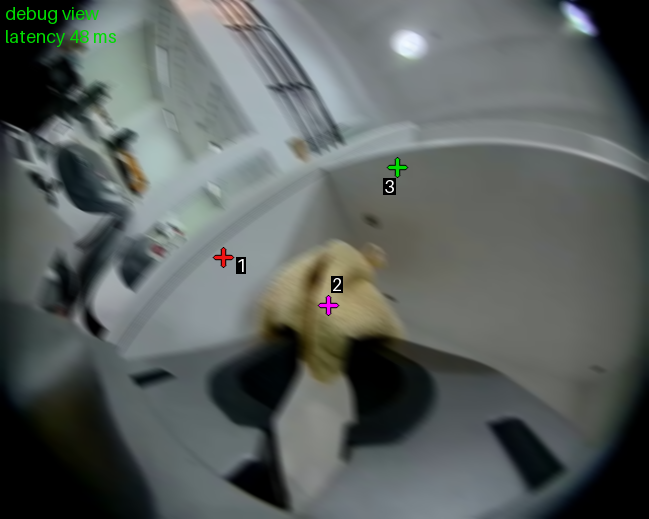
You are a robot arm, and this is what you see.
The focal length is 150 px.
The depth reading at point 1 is 0.090 metres.
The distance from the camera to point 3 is 0.087 metres.
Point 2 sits 0.075 metres from the camera.
